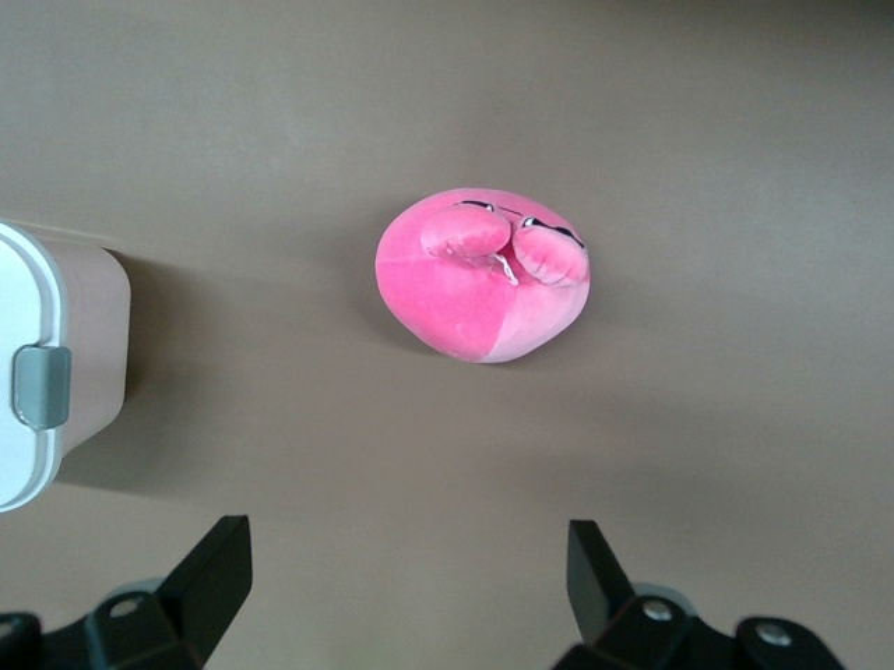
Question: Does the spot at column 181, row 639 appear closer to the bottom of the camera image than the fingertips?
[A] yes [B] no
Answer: [A] yes

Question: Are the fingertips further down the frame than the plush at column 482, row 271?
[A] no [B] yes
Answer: [B] yes

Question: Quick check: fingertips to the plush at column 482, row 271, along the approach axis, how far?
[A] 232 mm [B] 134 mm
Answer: [A] 232 mm

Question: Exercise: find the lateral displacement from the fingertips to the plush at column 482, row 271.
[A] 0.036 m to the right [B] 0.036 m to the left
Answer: [A] 0.036 m to the right

